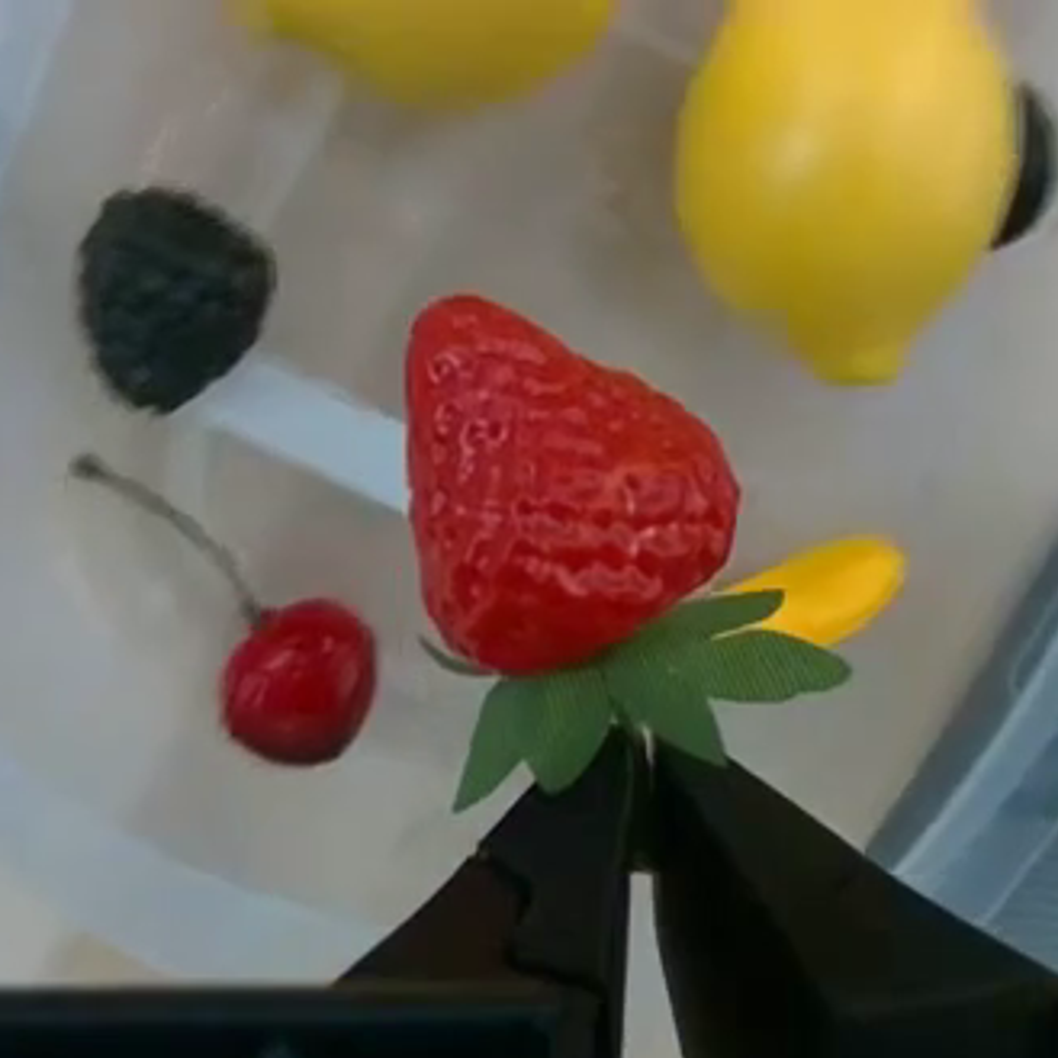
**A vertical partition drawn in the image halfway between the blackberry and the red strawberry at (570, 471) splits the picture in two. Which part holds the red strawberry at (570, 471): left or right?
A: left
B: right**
B

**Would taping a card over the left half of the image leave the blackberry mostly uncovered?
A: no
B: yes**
A

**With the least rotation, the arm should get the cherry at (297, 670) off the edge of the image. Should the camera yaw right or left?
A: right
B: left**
A

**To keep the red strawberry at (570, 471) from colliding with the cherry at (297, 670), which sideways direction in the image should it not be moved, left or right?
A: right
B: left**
B

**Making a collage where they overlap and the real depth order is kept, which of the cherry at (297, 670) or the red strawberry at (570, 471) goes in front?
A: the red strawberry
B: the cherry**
A

